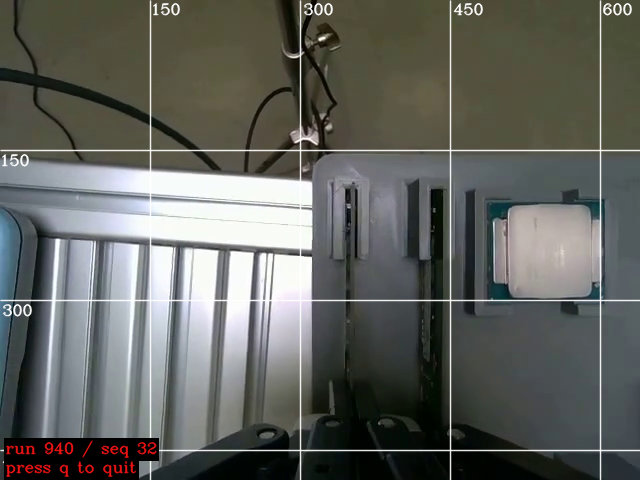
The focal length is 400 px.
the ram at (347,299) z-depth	19.0 centimetres
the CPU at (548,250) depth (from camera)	17.7 centimetres
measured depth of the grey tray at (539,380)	19.1 centimetres
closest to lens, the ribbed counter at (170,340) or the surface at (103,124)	the ribbed counter at (170,340)
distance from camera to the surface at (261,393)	19.5 centimetres
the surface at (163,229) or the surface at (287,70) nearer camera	the surface at (163,229)
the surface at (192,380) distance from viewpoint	19.5 centimetres
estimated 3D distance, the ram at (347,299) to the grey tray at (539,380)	10.2 centimetres
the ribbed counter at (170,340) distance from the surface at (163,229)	5.5 centimetres
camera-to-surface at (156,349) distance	19.5 centimetres
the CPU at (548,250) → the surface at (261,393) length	15.2 centimetres
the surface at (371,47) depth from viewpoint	105.0 centimetres
